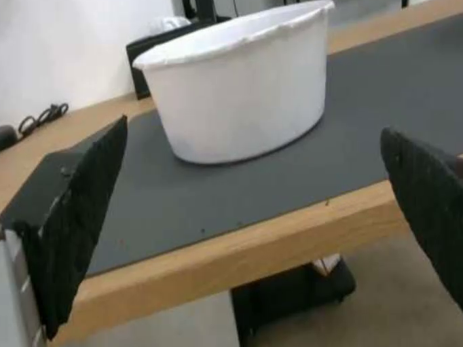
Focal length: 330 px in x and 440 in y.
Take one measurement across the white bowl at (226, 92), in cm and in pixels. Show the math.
True size: about 17.7 cm
Edges: (159, 114), (325, 62)
Size in the image = sqrt((325 - 159)^2 + (114 - 62)^2) = 174 px
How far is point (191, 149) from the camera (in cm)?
33.6
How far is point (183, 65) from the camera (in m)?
0.293
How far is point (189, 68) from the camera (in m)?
0.292
